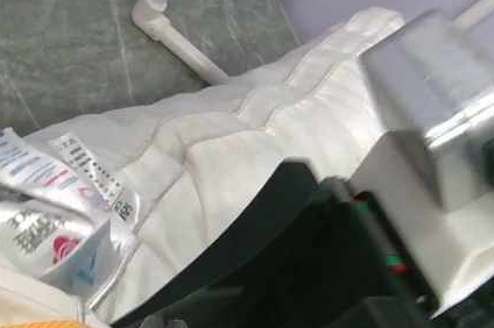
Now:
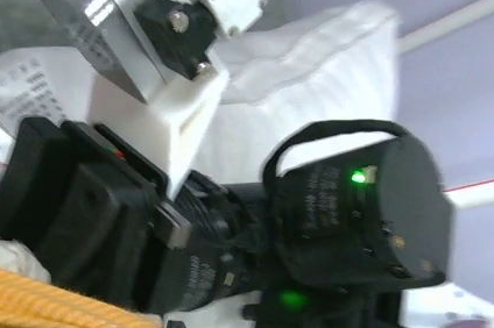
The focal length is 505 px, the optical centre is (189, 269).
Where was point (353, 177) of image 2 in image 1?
moved
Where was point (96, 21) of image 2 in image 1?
moved
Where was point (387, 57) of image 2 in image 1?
hidden
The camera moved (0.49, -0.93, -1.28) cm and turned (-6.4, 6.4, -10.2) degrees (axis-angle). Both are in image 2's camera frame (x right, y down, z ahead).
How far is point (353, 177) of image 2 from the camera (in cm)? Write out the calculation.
Match in image 1: it moved, so can't triangulate
Estimated depth ≈ 19.1 cm
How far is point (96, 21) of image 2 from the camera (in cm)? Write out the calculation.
Match in image 1: it moved, so can't triangulate
Estimated depth ≈ 14.2 cm
